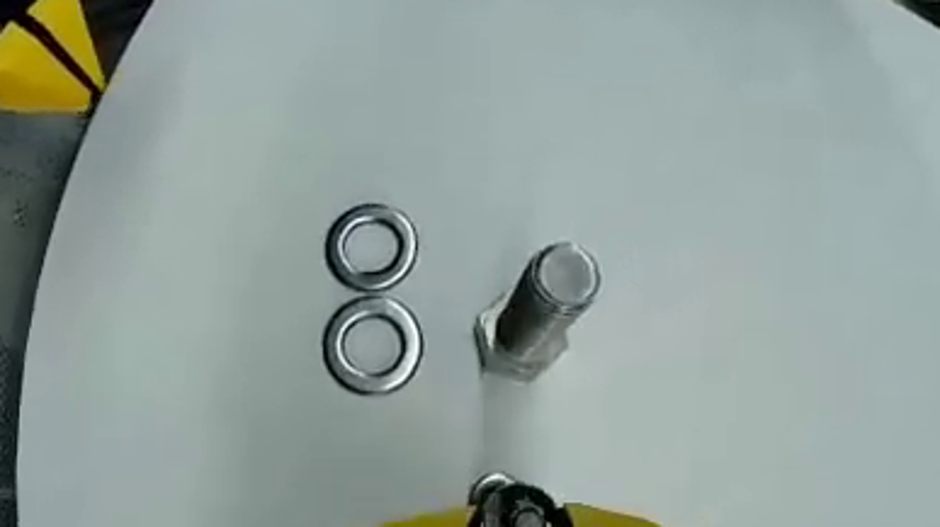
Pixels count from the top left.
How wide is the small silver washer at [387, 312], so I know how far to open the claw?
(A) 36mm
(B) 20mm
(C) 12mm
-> (A)
